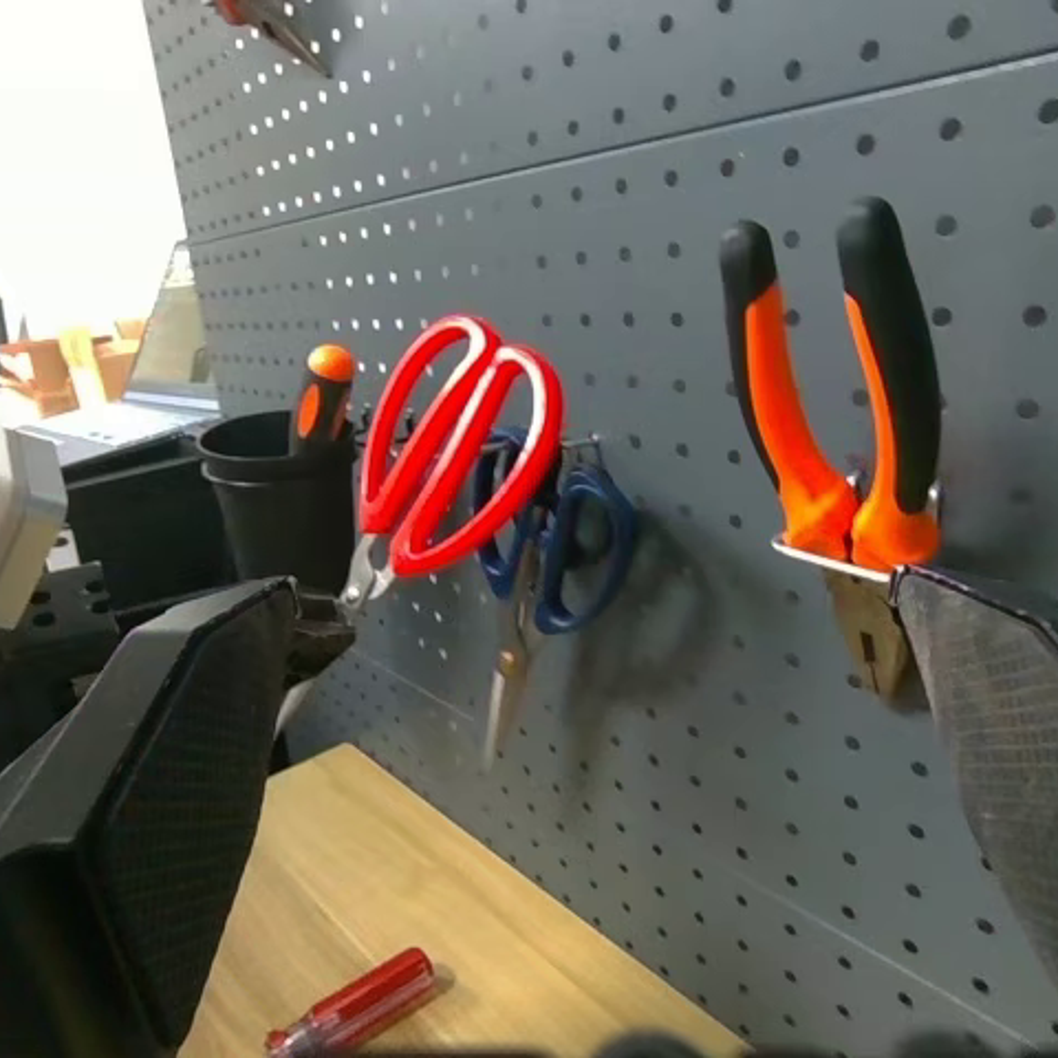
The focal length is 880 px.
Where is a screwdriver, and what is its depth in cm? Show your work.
Pixel: (318, 419)
Edges: (311, 447), (336, 346)
Size in the image = √((336 − 311)² + (447 − 346)²) = 104 px
Actual size ≈ 5.0 cm
Distance from the camera = focal length × actual size ÷ size in the image = 880 × 5.0 ÷ 104 = 42.3 cm
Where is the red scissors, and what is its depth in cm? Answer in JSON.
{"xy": [406, 494], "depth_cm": 27.6}
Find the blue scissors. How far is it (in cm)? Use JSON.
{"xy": [549, 545], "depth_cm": 35.0}
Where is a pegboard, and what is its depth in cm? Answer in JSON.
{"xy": [750, 821], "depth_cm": 34.6}
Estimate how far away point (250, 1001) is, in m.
0.45
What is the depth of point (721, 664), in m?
0.33
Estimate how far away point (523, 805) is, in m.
0.49
